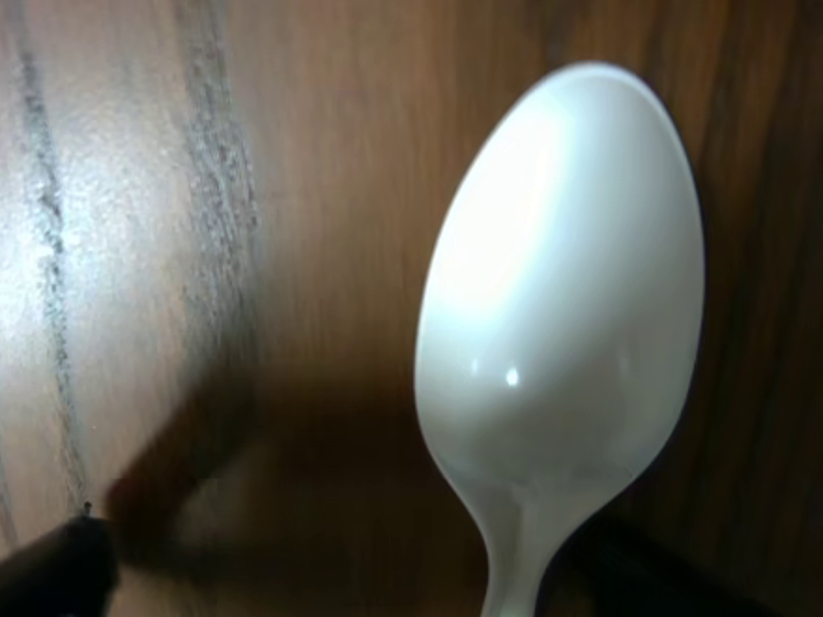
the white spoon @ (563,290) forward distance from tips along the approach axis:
0.005 m.
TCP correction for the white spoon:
0.031 m to the right, 0.042 m up.
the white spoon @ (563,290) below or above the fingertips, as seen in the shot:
Above.
